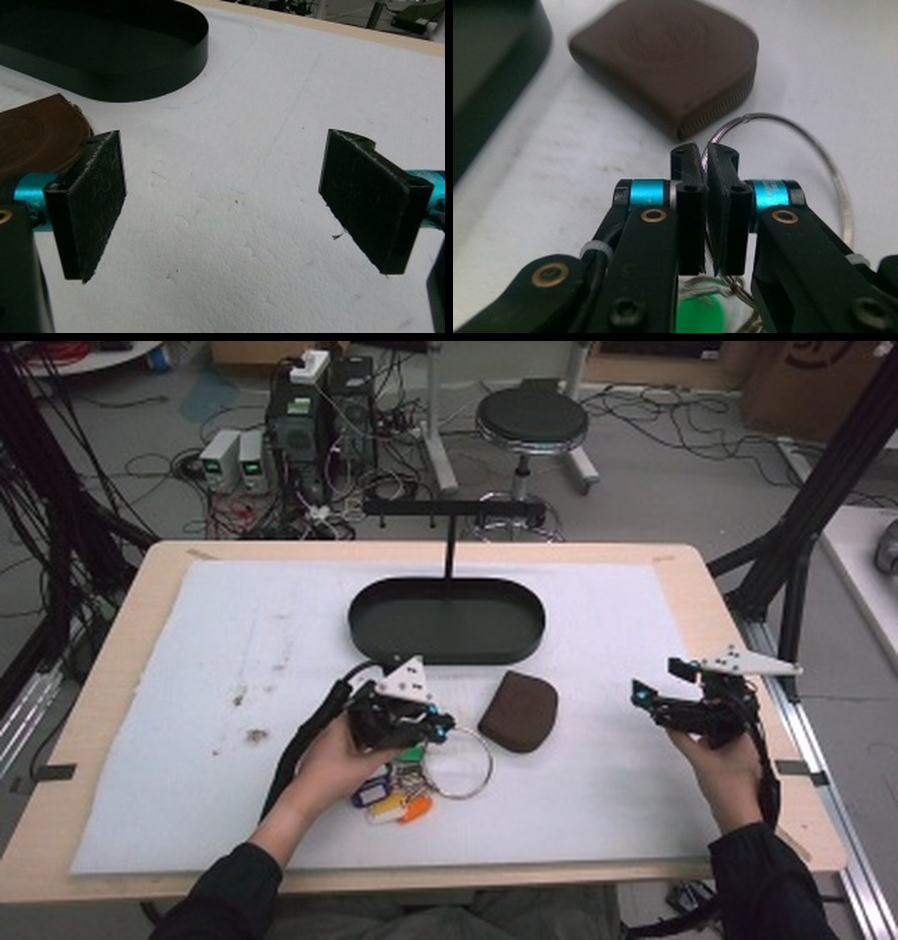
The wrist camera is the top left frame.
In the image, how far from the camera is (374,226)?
88 mm

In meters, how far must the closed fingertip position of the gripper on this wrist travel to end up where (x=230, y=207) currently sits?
0.081

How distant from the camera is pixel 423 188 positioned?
0.076m

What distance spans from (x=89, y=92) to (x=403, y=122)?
260 millimetres

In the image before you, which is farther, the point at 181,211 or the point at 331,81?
the point at 331,81

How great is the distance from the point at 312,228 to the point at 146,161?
11.9cm

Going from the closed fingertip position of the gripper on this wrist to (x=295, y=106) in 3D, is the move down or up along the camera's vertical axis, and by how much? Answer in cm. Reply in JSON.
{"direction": "up", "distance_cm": 5.7}

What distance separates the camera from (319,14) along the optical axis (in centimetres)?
163.6

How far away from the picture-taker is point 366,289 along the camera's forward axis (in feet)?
0.531

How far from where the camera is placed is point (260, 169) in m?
0.212

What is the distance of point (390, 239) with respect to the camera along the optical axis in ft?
0.270

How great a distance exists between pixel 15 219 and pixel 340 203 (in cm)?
9.5

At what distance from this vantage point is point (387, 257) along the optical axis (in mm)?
84

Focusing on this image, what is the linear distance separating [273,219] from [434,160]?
0.130 meters

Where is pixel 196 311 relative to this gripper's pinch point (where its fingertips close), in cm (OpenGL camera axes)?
(-1.3, -6.6, -3.7)

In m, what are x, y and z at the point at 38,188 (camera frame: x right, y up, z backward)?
(-0.048, -0.006, -0.075)

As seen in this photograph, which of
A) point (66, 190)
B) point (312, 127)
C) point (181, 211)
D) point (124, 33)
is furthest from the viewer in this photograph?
point (124, 33)

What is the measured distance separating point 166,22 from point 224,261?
293 mm

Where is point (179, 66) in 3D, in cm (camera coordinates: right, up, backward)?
(-3.7, 8.6, -25.6)

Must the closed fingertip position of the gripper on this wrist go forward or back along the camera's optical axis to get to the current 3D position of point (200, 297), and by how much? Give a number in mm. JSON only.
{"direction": "forward", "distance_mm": 42}

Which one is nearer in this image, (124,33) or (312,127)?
(312,127)

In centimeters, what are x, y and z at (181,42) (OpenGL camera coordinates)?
(-4.5, 13.7, -32.9)

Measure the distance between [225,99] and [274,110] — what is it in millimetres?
43

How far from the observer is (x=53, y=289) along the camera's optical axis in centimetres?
15.3

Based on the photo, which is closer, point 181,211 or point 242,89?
point 181,211

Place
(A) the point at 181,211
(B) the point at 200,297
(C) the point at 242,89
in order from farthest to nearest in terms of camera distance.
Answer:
(C) the point at 242,89, (A) the point at 181,211, (B) the point at 200,297

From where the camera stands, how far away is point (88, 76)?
241mm
